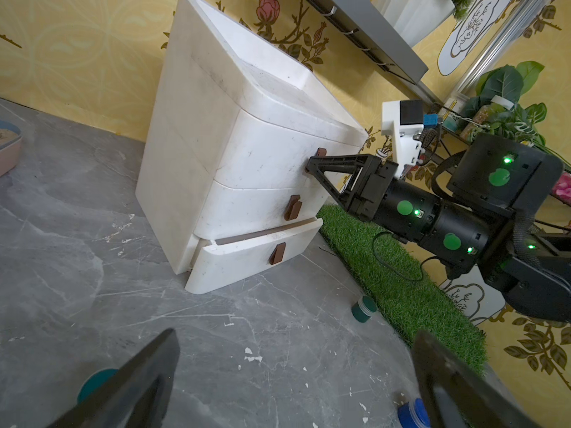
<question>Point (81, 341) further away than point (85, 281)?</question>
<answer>no</answer>
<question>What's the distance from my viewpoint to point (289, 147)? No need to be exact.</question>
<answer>276mm</answer>
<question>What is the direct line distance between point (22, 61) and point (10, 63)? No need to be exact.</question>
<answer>17mm</answer>
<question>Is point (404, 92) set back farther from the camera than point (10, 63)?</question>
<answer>yes</answer>
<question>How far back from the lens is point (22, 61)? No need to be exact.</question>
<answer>405mm</answer>
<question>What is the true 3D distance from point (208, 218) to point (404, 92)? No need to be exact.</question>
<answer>713mm</answer>
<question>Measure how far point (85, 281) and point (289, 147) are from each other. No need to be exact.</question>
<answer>266mm</answer>
